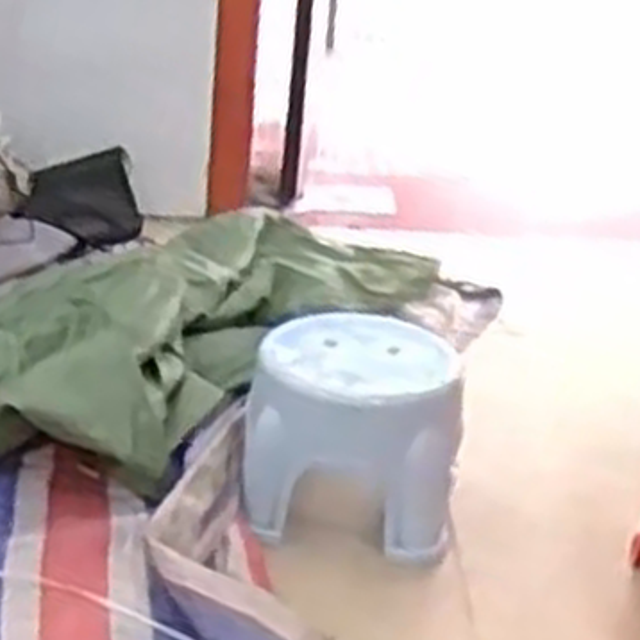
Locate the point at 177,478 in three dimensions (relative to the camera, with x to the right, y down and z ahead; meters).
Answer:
(-0.173, 0.192, 1.697)

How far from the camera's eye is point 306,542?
1659 mm

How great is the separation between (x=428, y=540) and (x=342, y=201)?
1.260 meters

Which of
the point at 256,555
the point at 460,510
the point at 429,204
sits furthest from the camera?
the point at 429,204

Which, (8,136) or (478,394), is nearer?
(478,394)

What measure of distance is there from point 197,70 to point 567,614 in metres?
1.357

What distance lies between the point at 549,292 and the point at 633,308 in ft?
0.478

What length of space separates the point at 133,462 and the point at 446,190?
144.4 centimetres

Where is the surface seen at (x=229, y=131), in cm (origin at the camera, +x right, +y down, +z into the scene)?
(-17.1, -35.5, 264.7)

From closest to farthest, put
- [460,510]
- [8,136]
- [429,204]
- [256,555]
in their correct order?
[256,555] < [460,510] < [8,136] < [429,204]

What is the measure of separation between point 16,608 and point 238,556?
25.2cm

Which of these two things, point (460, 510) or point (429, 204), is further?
point (429, 204)

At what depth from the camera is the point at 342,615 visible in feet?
5.058

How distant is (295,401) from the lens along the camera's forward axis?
163.3 cm

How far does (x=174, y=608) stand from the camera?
152.7cm

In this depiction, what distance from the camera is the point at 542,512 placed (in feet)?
5.853

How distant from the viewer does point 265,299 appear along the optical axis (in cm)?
217.0

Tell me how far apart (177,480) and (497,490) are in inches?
16.60

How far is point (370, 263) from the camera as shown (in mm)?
2406

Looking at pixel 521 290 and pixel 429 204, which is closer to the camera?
pixel 521 290

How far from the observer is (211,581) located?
4.881ft

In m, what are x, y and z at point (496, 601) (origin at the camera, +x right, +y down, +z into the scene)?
(0.200, 0.322, 1.623)

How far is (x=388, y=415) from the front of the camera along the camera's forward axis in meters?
1.640
